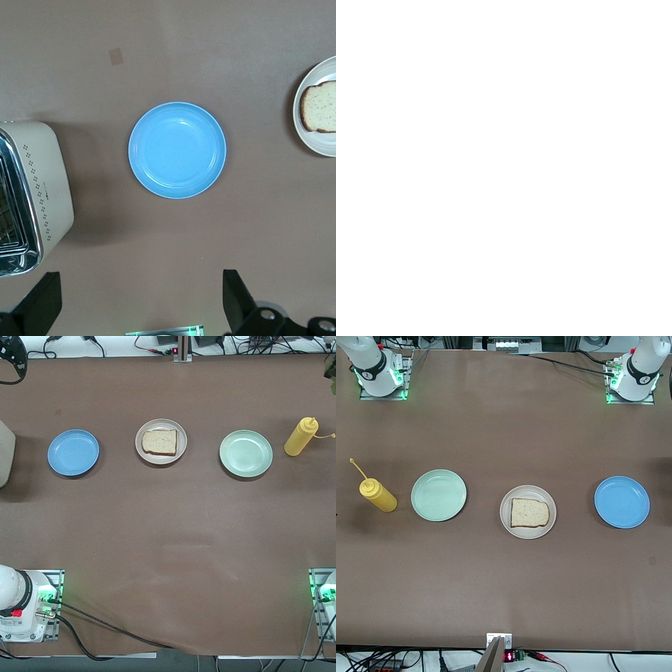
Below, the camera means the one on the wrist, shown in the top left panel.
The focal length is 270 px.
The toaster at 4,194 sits 36.6 cm from the gripper's fingertips.
